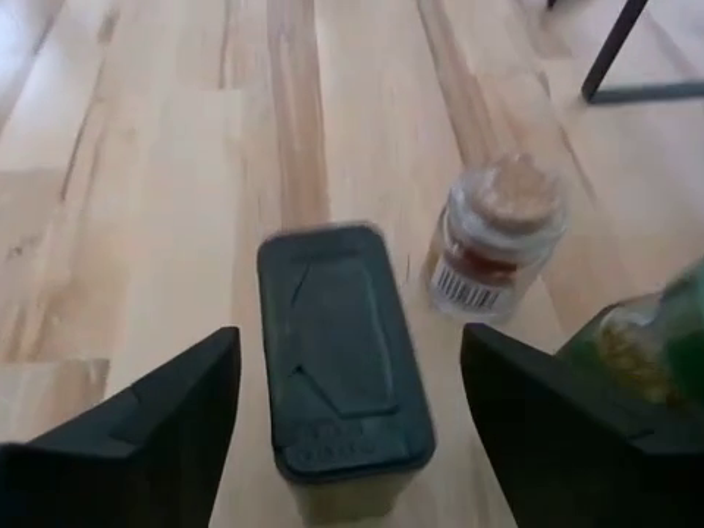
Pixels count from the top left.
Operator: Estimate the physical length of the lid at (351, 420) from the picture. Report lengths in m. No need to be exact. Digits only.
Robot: 0.06
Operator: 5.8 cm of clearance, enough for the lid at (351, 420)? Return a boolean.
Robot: True
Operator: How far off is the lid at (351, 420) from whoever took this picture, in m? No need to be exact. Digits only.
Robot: 0.09
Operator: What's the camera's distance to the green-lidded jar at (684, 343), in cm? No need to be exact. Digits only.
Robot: 8
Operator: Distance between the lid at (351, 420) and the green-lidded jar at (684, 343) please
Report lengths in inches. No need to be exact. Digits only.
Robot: 2
